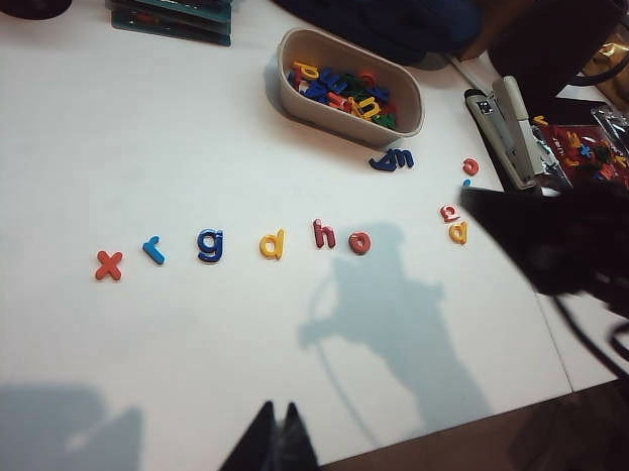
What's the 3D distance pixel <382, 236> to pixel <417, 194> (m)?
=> Roughly 0.089m in a straight line.
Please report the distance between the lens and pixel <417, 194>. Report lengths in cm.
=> Roughly 57.2cm.
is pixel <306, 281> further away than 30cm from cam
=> yes
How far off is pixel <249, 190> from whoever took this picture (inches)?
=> Somewhere near 19.0in.
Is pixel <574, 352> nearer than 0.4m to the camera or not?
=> no
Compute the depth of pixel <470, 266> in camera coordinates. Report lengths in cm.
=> That's 55.6cm.
